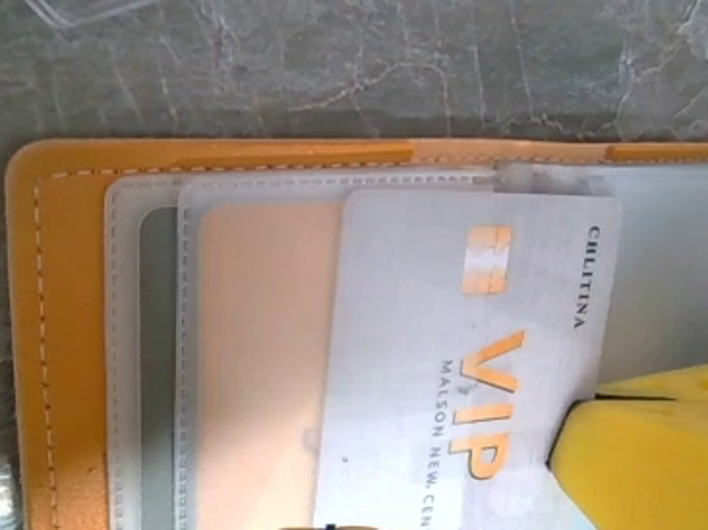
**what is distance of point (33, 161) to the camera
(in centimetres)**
Roughly 9.0 centimetres

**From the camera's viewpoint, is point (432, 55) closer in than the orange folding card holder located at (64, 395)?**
No

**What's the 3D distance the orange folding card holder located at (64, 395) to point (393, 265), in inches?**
Roughly 2.0 inches

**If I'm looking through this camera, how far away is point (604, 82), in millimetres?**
Roughly 143 millimetres

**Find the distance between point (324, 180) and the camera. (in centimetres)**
Roughly 11.1 centimetres

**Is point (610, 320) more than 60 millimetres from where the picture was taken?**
Yes

